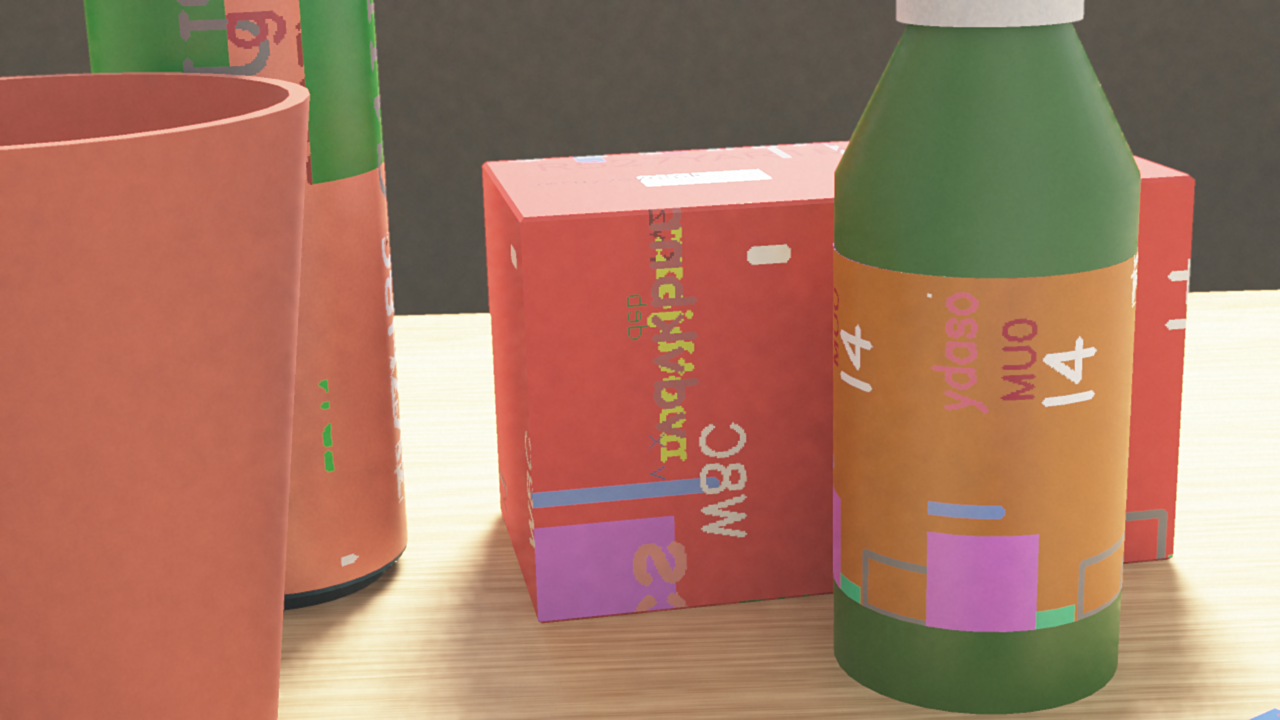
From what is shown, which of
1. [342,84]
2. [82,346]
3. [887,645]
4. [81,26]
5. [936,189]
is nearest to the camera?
[82,346]

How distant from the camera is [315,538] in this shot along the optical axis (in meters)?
0.35

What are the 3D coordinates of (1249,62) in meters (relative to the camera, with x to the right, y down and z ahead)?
(0.260, -0.127, 0.777)

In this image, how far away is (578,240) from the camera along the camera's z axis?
32.5 centimetres

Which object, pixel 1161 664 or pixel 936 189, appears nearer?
pixel 936 189

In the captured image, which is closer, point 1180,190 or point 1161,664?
point 1161,664

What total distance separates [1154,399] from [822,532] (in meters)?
0.07

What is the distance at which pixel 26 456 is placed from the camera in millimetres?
250

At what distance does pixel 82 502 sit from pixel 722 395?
126mm

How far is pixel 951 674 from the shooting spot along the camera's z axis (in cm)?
30.3

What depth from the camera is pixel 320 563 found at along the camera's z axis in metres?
0.35

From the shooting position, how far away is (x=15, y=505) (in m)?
0.25

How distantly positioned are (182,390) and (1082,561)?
147mm

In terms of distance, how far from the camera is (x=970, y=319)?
0.937 ft

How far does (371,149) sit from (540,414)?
0.06 m

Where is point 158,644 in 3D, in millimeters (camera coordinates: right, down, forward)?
(-71, 42, 269)

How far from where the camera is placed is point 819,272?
33.5 centimetres

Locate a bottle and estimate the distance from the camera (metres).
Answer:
(983, 365), 0.287 metres
